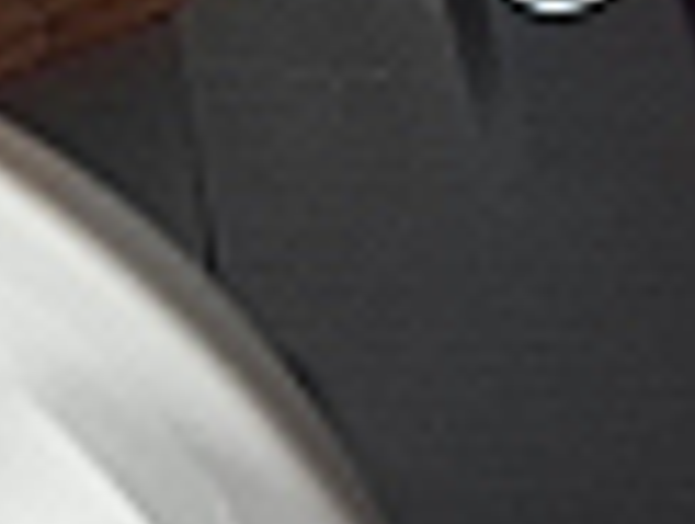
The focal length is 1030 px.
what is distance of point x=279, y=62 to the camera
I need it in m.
0.479 m
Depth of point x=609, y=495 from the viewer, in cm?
40.1 cm
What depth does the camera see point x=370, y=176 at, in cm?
45.5 cm
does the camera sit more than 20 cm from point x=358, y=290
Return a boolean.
true
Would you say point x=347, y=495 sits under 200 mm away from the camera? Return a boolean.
true
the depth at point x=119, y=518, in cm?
13.4 cm
